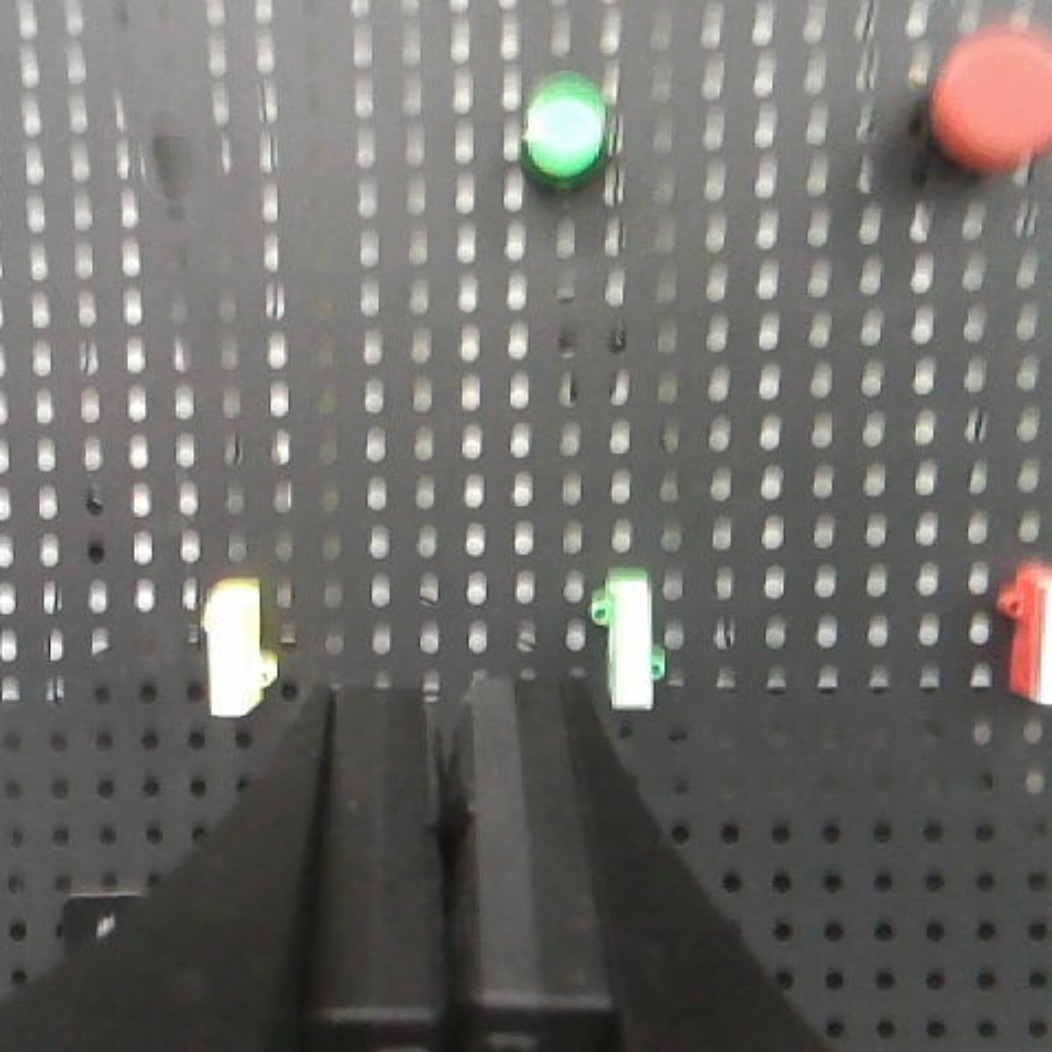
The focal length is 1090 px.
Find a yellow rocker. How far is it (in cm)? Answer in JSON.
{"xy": [232, 643], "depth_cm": 34.6}
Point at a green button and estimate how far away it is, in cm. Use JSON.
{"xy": [562, 130], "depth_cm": 33.0}
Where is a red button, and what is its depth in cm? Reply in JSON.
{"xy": [998, 100], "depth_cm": 31.9}
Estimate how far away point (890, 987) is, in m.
0.351
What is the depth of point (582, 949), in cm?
7.3
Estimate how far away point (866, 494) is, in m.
0.346
